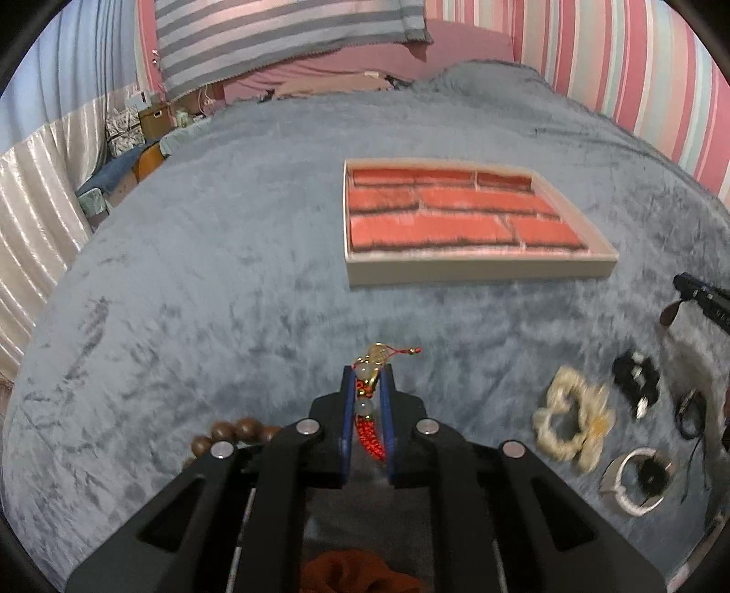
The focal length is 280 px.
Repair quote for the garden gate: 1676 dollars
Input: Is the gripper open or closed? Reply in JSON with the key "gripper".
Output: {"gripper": "closed"}
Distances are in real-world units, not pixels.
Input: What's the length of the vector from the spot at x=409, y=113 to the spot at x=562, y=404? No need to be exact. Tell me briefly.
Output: Just about 36 inches.
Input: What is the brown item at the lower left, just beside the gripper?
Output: A string of brown beads
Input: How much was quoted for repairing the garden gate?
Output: 1676 dollars
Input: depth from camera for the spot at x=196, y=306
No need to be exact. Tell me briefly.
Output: Approximately 10 inches.
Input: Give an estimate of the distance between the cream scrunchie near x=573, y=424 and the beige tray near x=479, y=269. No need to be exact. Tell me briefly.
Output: Just about 6 inches.
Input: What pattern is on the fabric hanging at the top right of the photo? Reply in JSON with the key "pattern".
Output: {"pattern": "vertical stripes"}
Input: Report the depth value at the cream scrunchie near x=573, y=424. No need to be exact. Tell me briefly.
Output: Maybe 6 inches.
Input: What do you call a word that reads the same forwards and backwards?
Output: A palindrome
